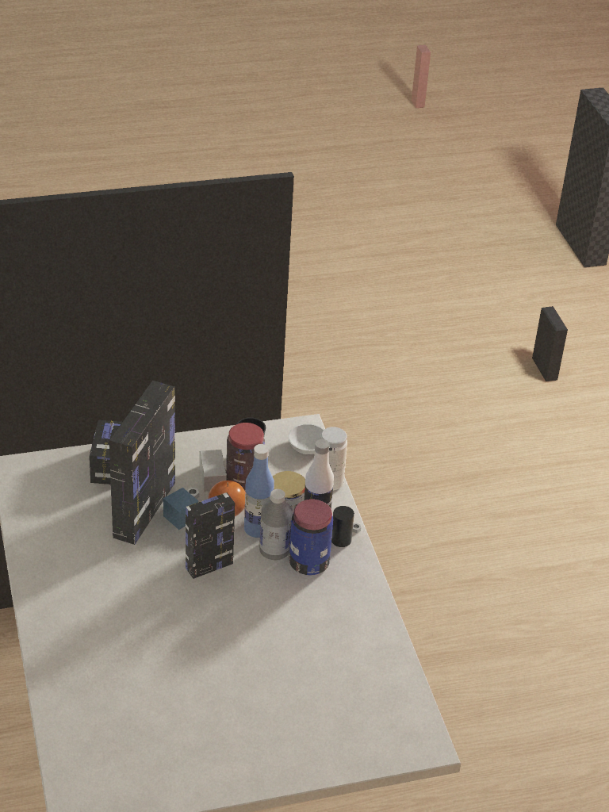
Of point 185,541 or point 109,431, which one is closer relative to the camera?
point 185,541

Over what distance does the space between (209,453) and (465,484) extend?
5.009 feet

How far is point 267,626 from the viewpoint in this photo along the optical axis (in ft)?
10.428

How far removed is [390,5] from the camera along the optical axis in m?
7.324

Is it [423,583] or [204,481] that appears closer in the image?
[204,481]

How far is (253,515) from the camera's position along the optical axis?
332.7 centimetres

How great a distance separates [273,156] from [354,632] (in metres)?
3.411

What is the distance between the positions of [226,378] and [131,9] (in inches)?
143.03

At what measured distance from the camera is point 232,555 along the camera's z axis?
3.287 meters

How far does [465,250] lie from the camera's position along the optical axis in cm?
582.0

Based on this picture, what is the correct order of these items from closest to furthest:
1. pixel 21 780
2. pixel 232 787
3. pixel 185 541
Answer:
pixel 232 787, pixel 185 541, pixel 21 780

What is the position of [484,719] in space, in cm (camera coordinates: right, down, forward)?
(47.9, 83.3, 415.1)

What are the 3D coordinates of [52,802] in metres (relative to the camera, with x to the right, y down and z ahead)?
(-0.456, 0.718, 2.830)

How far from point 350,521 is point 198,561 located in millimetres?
336

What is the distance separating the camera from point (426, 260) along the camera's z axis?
18.884 feet

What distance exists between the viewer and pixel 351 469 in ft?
15.976

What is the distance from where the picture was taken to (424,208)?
601.9cm

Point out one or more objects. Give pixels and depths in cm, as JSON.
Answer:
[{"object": "box", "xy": [209, 534], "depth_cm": 320.8}, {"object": "bottle", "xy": [257, 490], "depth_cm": 327.9}]
